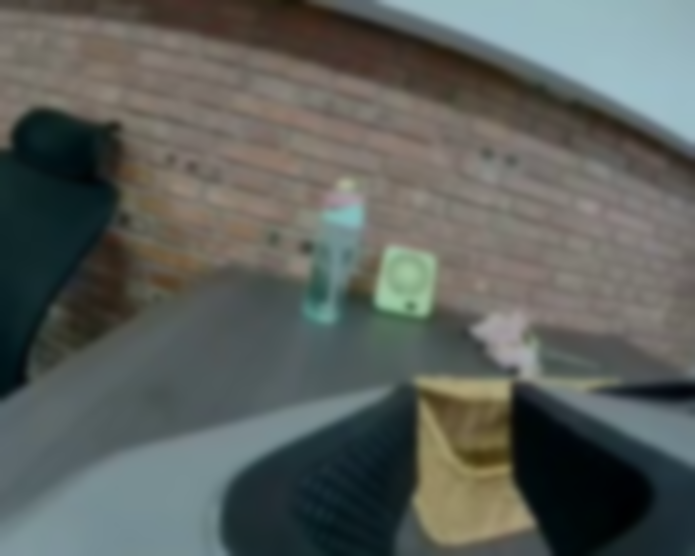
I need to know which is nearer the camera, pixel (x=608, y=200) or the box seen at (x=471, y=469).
box seen at (x=471, y=469)
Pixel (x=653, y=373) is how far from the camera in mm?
616
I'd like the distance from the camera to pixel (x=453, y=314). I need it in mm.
886
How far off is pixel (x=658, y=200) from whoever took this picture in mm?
762
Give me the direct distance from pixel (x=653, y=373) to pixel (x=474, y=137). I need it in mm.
791
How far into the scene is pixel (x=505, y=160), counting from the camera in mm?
792
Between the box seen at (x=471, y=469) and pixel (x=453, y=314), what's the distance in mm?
681
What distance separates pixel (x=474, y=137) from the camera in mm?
786
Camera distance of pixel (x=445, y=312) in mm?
883
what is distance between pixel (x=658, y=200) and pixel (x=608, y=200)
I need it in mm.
221
